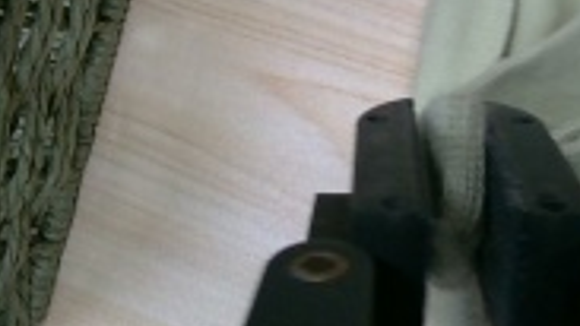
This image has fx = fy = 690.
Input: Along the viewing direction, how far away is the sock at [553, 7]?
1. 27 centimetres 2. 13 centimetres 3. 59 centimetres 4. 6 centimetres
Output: 2
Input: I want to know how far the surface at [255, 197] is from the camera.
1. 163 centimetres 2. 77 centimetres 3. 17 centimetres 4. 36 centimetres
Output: 3
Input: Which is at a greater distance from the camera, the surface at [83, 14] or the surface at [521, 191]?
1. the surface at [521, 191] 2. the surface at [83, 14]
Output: 2
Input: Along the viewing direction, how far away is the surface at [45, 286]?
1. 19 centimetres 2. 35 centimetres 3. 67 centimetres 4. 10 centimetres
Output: 1
